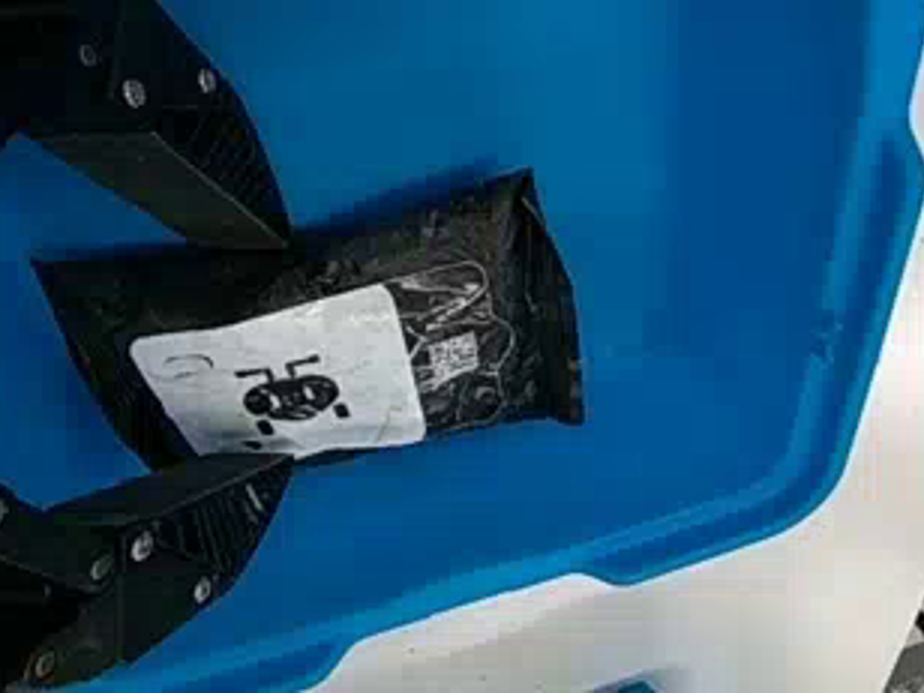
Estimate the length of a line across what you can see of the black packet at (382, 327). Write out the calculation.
True span ≈ 13.7 cm
Endpoints: (89, 382), (570, 293)
Span in pixels = √((570 - 89)² + (382 - 293)²) = 489 px
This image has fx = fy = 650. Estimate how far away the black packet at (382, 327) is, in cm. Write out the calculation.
Distance = focal length × true span / span in pixels = 650 × 13.7 / 489 = 18.2 cm
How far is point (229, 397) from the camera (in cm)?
17.9
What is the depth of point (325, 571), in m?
0.20
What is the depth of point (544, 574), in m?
0.20
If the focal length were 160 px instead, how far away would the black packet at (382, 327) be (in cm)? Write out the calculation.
Distance = focal length × true span / span in pixels = 160 × 13.7 / 489 = 4.5 cm
